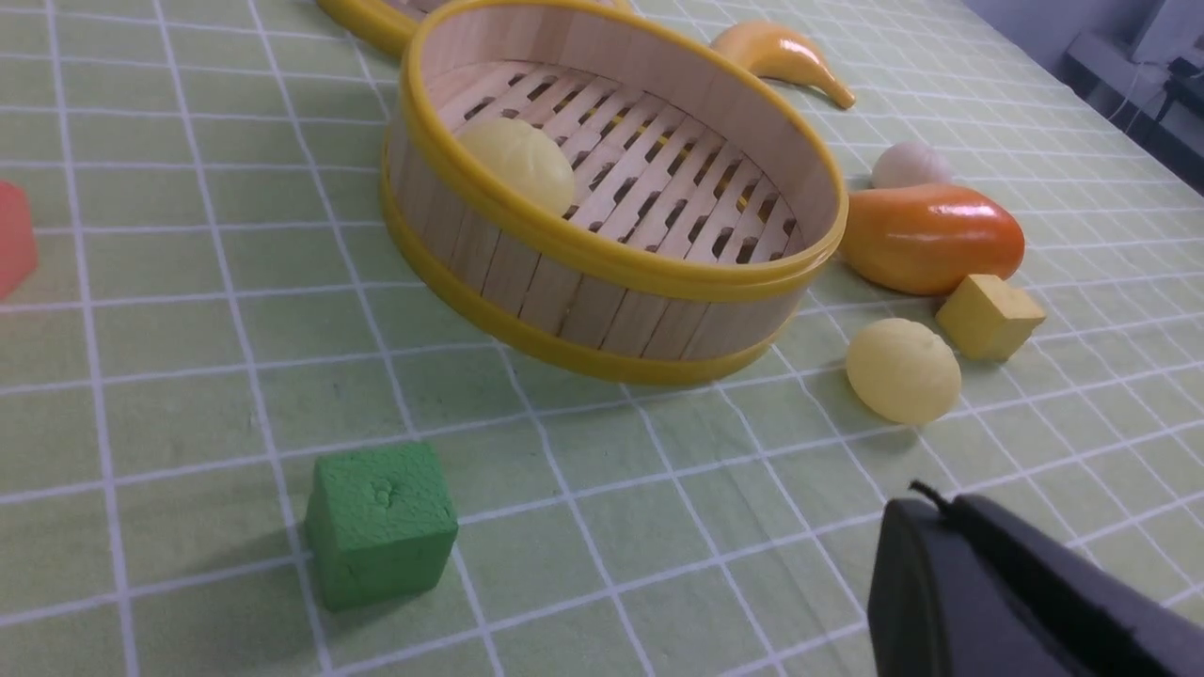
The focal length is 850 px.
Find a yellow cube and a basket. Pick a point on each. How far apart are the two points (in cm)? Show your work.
Yellow cube: pixel (989, 316), depth ≈ 45.0 cm
Basket: pixel (641, 290), depth ≈ 32.9 cm
Gap across the image ≈ 18.8 cm
Depth gap = 45.0 − 32.9 = 12.1 cm
Total distance = √(gap across the image² + depth gap²) = √(18.8² + 12.1²) = 22.4 cm
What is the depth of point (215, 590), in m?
0.249
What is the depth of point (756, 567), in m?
0.322
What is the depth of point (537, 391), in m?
0.346
